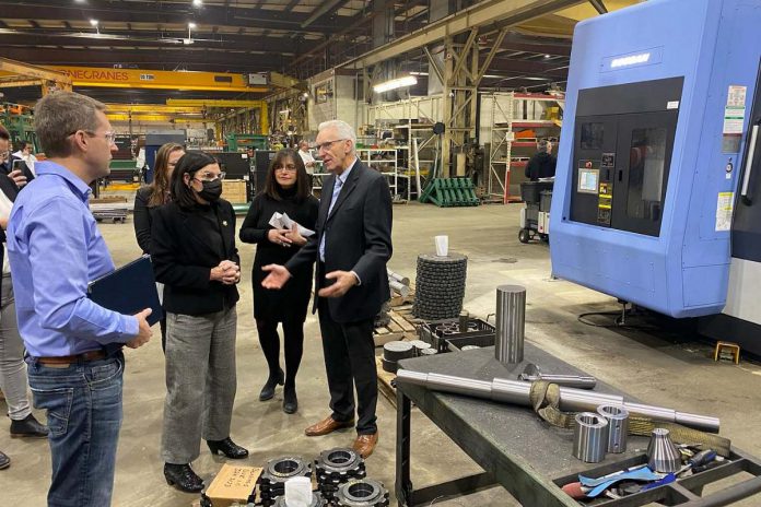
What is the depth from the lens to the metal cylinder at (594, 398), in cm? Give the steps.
Edge pixels: (559, 394), (622, 403)
True size parallel to the image plane ≈ 17.7 cm
Apparent size = √((622 − 559)² + (403 − 394)²) = 64 px
Focal length ≈ 550 px
Depth = focal length × true size / apparent size = 550 × 17.7 / 64 = 152.1 cm
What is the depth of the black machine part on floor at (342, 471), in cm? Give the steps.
Edge pixels: (317, 490), (361, 457)
True size parallel to the image plane ≈ 23.4 cm
Apparent size = √((361 − 317)² + (490 − 457)²) = 55 px
Depth = focal length × true size / apparent size = 550 × 23.4 / 55 = 234.0 cm
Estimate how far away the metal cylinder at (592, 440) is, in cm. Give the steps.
Edge pixels: (590, 412), (590, 463)
True size parallel to the image plane ≈ 12.9 cm
Apparent size = 463 − 412 = 51 px
Depth = focal length × true size / apparent size = 550 × 12.9 / 51 = 139.1 cm
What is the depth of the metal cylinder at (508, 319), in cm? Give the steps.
Edge pixels: (511, 284), (508, 364)
True size parallel to the image plane ≈ 27.8 cm
Apparent size = √((511 − 508)² + (364 − 284)²) = 80 px
Depth = focal length × true size / apparent size = 550 × 27.8 / 80 = 191.1 cm
